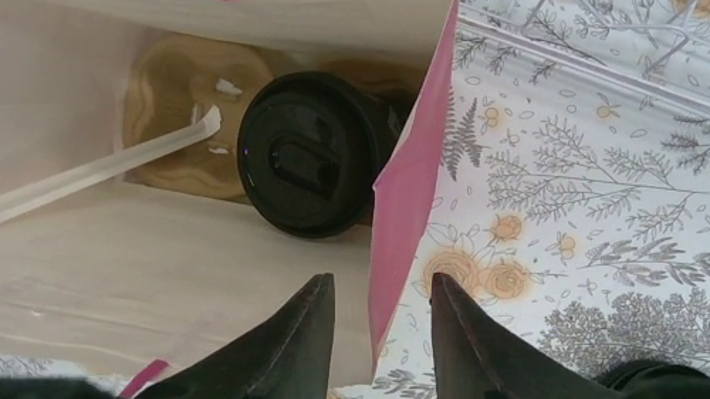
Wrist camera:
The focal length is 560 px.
Distance from the fingertips to the bag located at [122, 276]: 5 in.
